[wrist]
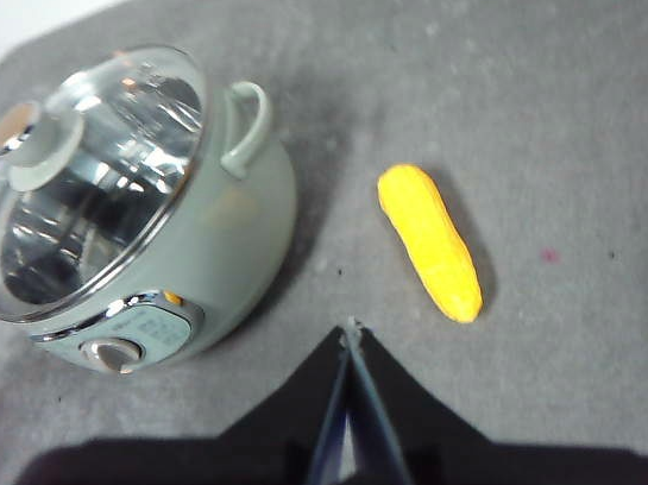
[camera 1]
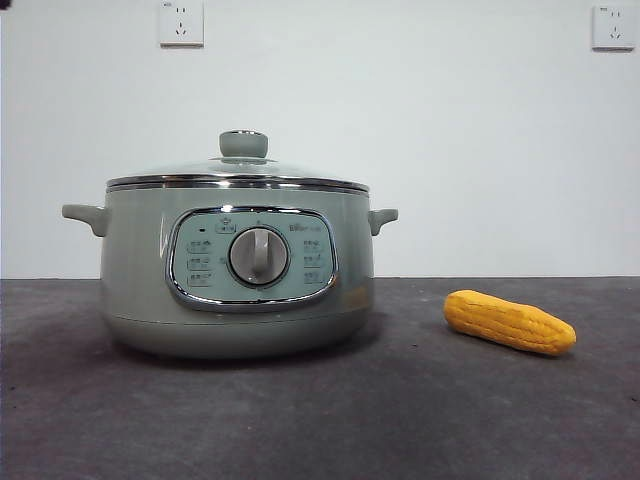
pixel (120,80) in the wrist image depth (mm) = 452
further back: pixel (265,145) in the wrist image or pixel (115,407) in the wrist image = pixel (115,407) in the wrist image
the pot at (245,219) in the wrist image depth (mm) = 396
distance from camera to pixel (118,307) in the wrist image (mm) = 362
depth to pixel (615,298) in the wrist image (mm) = 322
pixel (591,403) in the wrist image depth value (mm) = 305
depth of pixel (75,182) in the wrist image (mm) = 477
